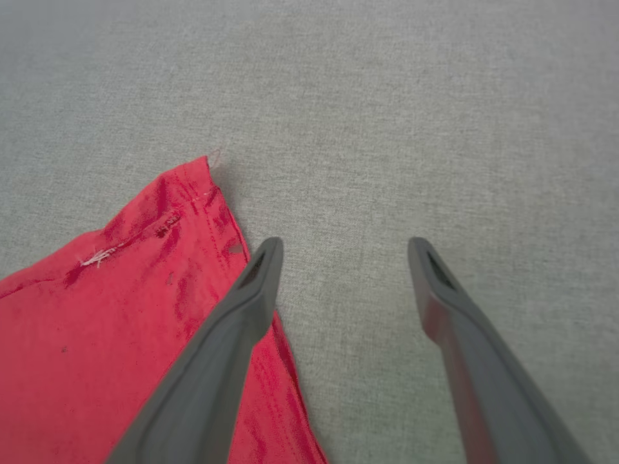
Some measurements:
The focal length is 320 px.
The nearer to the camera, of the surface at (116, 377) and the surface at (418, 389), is the surface at (418, 389).
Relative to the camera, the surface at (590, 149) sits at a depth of 0.157 meters.
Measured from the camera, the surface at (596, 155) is 0.156 meters away.
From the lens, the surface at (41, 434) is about 0.165 meters away.
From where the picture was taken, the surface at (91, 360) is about 0.171 meters away.
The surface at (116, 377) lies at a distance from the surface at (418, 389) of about 0.149 meters.
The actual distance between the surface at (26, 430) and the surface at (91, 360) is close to 0.049 meters.
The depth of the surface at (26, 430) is 0.167 meters.
